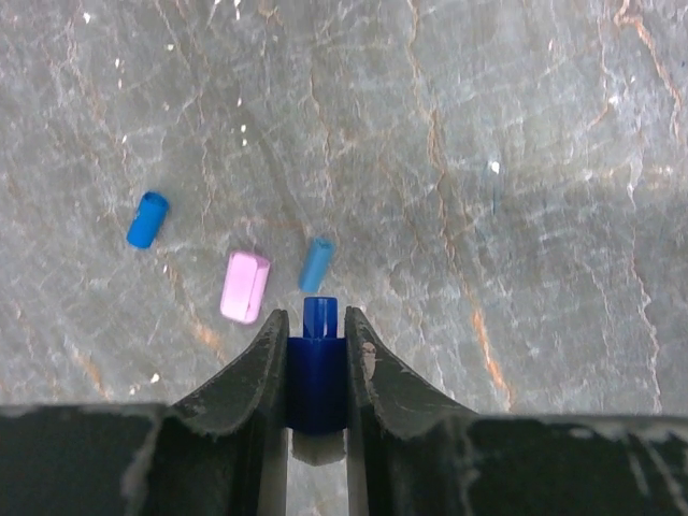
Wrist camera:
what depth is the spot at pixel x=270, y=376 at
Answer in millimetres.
Estimated at 90 millimetres.
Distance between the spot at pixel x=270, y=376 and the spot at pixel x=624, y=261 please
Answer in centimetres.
That's roughly 22 centimetres.
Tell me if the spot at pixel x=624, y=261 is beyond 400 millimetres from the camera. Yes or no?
no
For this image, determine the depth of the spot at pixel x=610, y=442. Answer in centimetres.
3 centimetres or so.
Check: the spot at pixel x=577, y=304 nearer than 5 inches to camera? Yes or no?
no
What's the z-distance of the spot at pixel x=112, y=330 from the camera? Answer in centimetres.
Depth: 31 centimetres.
